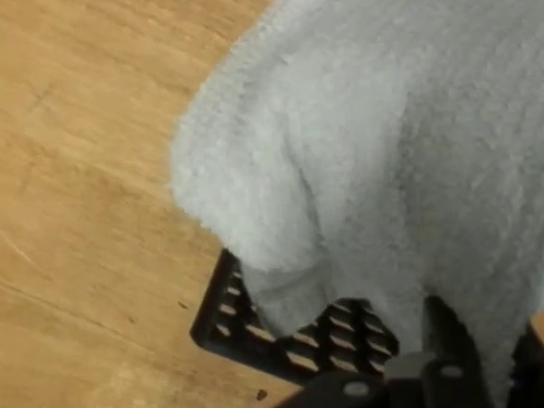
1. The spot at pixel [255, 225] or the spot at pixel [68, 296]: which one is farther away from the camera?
spot at pixel [68, 296]
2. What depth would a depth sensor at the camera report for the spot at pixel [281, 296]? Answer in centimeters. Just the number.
18.4
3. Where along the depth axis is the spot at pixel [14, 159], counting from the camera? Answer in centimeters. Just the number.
33.4
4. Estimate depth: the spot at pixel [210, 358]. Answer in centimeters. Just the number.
35.0
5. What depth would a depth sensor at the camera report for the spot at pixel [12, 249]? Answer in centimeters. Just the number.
34.4
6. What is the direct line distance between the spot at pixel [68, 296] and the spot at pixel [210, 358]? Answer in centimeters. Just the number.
7.6
